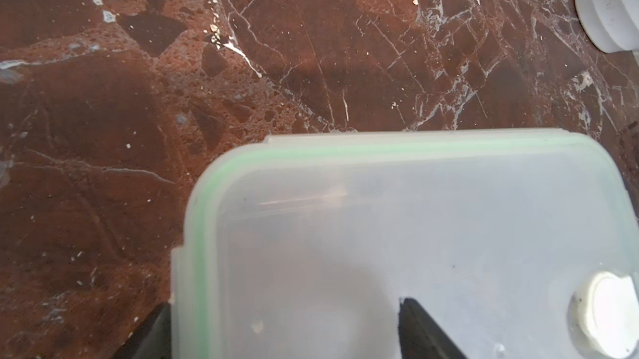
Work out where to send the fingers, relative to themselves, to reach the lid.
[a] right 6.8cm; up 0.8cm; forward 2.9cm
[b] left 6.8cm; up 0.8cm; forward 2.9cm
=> [a]
